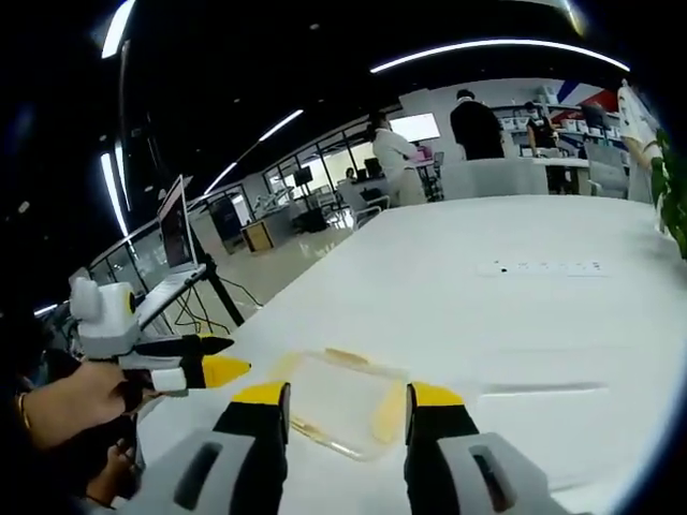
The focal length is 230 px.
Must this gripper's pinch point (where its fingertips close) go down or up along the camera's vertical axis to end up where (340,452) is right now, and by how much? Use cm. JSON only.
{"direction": "down", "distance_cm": 11.3}

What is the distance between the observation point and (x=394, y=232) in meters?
0.701

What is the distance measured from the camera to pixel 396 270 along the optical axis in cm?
46.0

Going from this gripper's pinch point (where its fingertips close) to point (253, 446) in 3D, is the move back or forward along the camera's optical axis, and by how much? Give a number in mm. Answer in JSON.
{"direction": "back", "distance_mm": 76}

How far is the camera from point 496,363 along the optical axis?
19.0 centimetres

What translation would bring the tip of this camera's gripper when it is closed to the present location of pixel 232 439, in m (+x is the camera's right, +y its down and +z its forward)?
(-0.048, -0.001, -0.075)

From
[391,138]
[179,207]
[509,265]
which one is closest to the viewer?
[509,265]

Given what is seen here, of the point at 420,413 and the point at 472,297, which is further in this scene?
the point at 472,297

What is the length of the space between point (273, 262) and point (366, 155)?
9.371ft

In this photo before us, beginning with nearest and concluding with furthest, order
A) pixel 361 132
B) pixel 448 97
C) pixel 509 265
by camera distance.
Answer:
pixel 509 265, pixel 448 97, pixel 361 132

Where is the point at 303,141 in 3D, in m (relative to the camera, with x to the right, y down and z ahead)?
(-0.962, -3.097, 4.461)

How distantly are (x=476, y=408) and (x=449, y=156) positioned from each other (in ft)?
13.510

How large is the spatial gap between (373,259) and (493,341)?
0.379m

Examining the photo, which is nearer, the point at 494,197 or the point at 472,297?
the point at 472,297

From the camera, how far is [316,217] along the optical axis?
13.964 feet

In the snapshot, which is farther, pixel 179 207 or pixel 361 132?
pixel 361 132

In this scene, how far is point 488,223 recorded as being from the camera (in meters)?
0.518

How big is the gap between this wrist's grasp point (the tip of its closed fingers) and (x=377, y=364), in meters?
0.145

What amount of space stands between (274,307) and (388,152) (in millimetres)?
1711

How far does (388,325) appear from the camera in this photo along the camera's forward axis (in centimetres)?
31.9

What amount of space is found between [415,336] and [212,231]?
5914mm

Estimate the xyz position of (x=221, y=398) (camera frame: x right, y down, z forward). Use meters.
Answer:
(-0.189, 0.188, 0.269)

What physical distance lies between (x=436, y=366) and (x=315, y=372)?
154 millimetres

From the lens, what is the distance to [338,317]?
0.382 meters

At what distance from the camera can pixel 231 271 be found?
3.861 metres

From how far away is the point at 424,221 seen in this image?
70.3 centimetres

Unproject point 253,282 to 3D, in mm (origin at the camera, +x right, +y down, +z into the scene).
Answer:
(-1211, 97, 2824)
